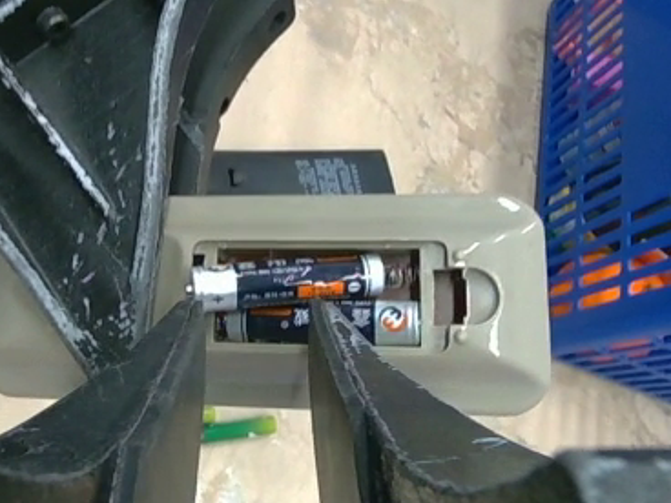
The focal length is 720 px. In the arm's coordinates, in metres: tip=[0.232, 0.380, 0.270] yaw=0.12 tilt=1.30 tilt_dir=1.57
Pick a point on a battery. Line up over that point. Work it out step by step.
Battery: at (350, 277)
Spot straight below the gripper: (243, 324)
Gap right in the picture ≈ 0.018 m
Gap up in the picture ≈ 0.009 m
Picture right, in the arm's axes = (cos(yaw), sin(yaw)) = (cos(0.12), sin(0.12)) = (0.993, 0.120)
Picture up, in the arm's axes = (-sin(yaw), cos(yaw)) = (-0.120, 0.993)
Move = gap right * picture right + gap up * picture up = 0.018 * (0.993, 0.120) + 0.009 * (-0.120, 0.993) = (0.017, 0.011) m
New position = tip + move = (0.232, 0.380) + (0.017, 0.011) = (0.249, 0.391) m
Length of the move = sqrt(0.017^2 + 0.011^2) = 0.02025 m
Lined up to begin with (within 0.02 m)? 0.02025 >= 0.02, so no
